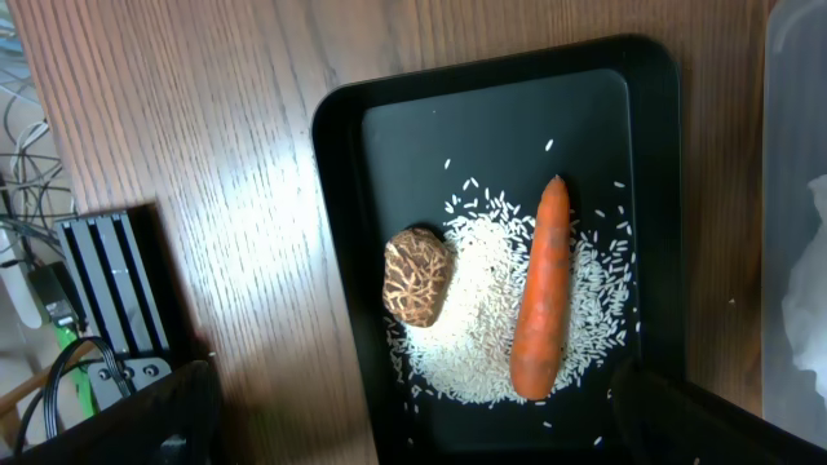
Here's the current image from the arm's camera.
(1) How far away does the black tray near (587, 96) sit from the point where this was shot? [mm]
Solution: It's 237 mm away.
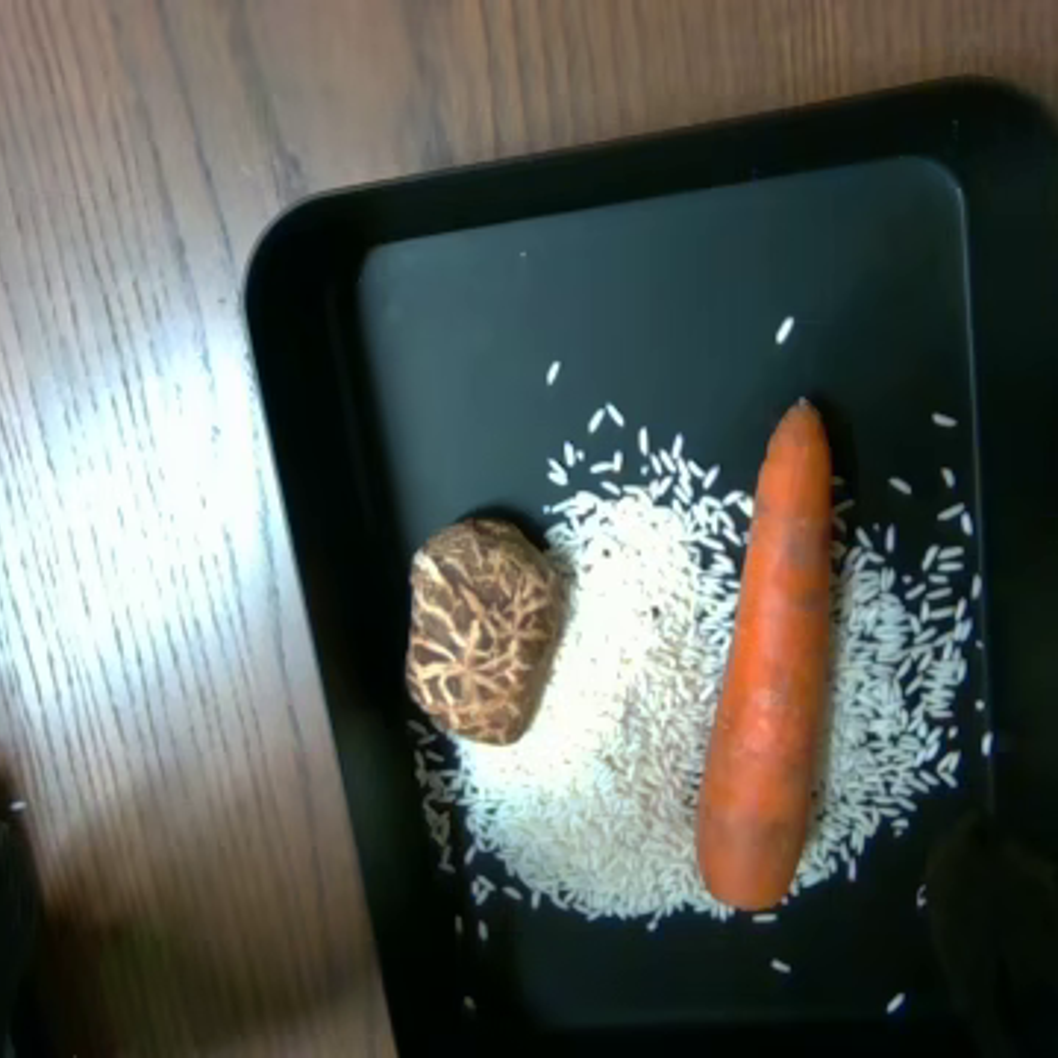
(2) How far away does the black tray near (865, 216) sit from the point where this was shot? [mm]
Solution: It's 237 mm away.
